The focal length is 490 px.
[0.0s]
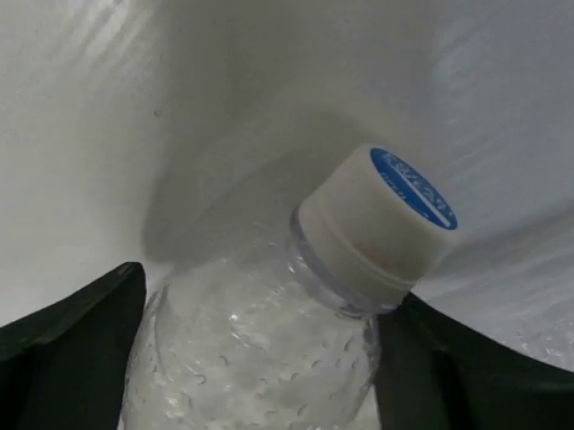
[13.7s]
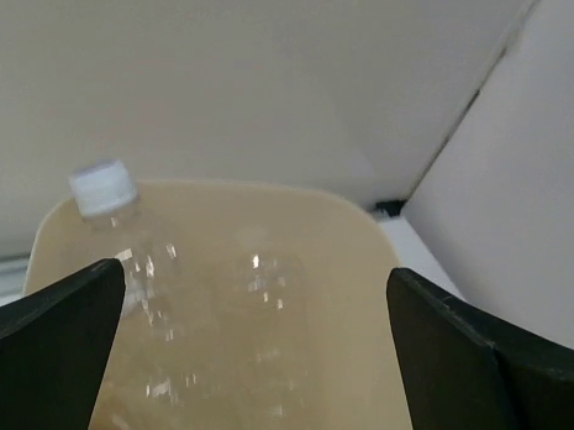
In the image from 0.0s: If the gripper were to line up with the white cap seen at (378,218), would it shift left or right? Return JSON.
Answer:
{"estimate": "right"}
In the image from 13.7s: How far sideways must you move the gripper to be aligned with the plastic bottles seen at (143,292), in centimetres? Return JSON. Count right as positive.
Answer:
{"right_cm": -8.1}
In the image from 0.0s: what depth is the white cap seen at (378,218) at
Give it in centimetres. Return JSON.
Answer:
{"estimate_cm": 9.7}
